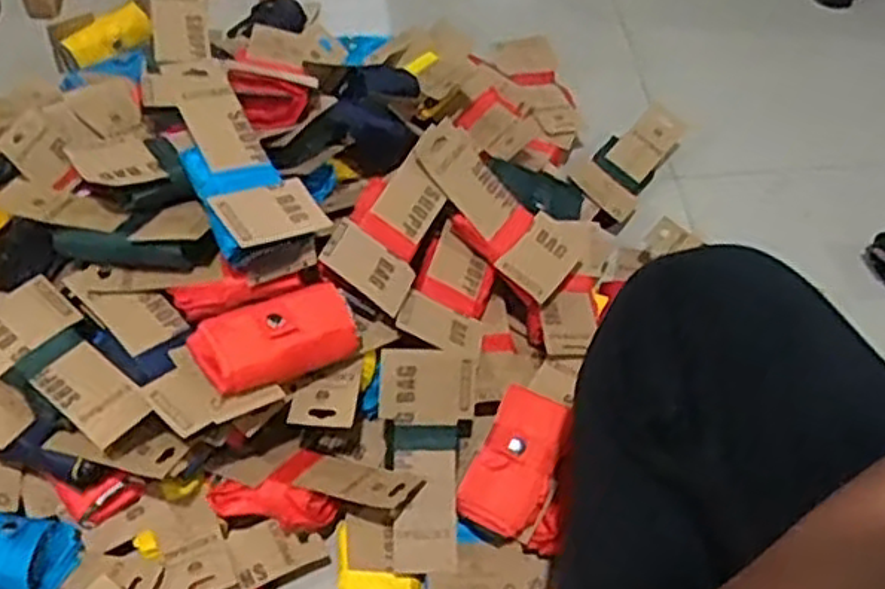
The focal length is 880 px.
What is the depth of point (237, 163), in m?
0.60
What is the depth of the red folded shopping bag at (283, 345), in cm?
59.9
